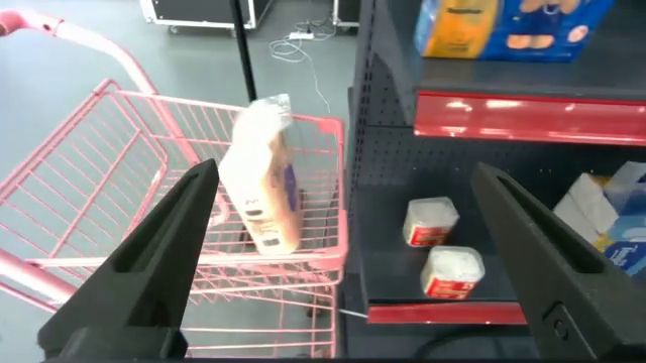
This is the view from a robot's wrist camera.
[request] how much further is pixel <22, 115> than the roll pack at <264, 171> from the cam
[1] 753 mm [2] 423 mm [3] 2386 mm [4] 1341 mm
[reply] [4]
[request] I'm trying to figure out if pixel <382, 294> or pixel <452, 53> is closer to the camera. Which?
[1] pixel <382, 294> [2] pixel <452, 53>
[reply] [2]
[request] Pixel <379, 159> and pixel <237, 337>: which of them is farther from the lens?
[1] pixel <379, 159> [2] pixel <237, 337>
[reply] [2]
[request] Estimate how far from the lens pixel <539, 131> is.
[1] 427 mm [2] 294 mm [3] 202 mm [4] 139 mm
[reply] [2]
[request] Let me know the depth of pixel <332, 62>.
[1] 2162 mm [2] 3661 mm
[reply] [1]
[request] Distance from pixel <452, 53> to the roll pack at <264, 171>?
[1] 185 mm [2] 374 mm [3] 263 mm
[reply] [3]
